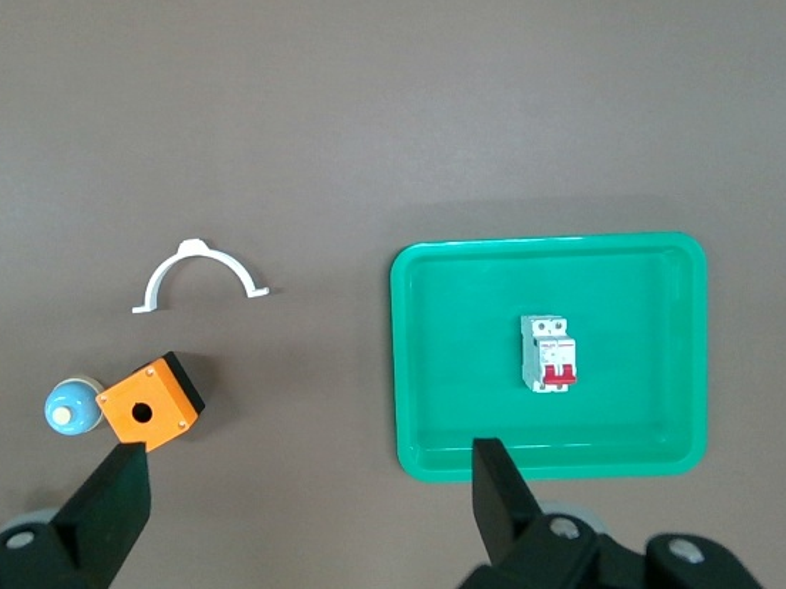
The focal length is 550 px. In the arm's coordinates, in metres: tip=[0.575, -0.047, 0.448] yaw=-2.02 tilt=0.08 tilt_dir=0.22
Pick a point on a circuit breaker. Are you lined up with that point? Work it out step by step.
Circuit breaker: pixel (547, 353)
Spot straight below the gripper: (354, 283)
Error right in the picture: about 0.192 m
Error up in the picture: about -0.064 m
Picture right, in the arm's axes = (cos(yaw), sin(yaw)) = (cos(-2.02), sin(-2.02)) = (-0.434, -0.901)
Picture up, in the arm's axes = (-sin(yaw), cos(yaw)) = (0.901, -0.434)
Move = error right * picture right + error up * picture up = 0.192 * (-0.434, -0.901) + (-0.064) * (0.901, -0.434) = (-0.141, -0.145) m
New position = tip + move = (0.575, -0.047) + (-0.141, -0.145) = (0.434, -0.192) m
Distance to move = sqrt((-0.141)^2 + (-0.145)^2) = 0.202 m
Lined up (within 0.02 m)? 0.202 >= 0.02, so no
